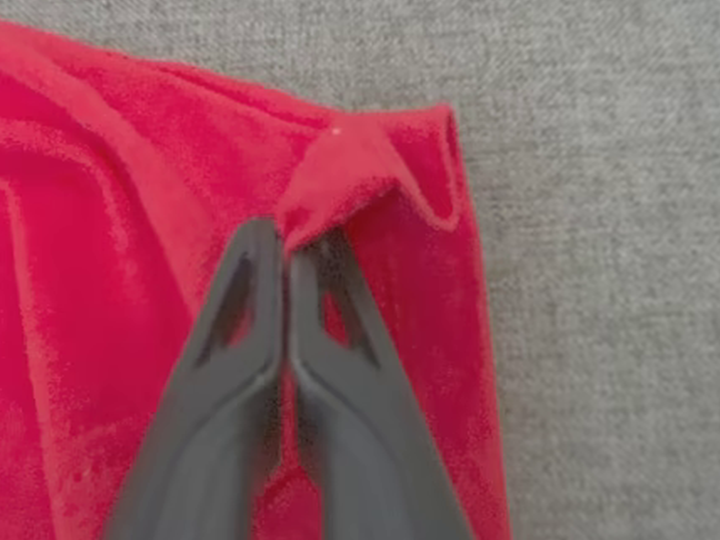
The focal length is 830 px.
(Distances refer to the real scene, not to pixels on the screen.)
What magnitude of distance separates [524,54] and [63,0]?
7.5cm

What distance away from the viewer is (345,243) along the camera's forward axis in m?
0.096

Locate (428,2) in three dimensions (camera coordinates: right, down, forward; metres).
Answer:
(0.011, -0.041, 0.125)

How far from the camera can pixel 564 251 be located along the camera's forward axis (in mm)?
116

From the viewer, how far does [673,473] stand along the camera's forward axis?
0.110 m

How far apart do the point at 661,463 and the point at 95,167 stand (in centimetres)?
8.5

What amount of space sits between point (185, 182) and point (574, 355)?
58mm

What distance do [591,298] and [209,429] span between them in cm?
6.2

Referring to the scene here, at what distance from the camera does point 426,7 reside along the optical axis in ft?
0.408

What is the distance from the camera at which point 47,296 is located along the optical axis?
0.114 metres

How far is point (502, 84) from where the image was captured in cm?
12.1

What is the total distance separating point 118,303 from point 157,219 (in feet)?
0.042

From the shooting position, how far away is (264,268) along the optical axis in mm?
91

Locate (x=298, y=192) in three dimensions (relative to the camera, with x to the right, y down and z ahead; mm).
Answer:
(-8, -10, 103)

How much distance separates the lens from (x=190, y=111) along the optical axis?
0.383 ft

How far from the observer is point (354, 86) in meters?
0.122

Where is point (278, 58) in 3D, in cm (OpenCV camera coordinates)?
(-1.3, -3.3, 12.4)

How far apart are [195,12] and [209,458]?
0.081 meters
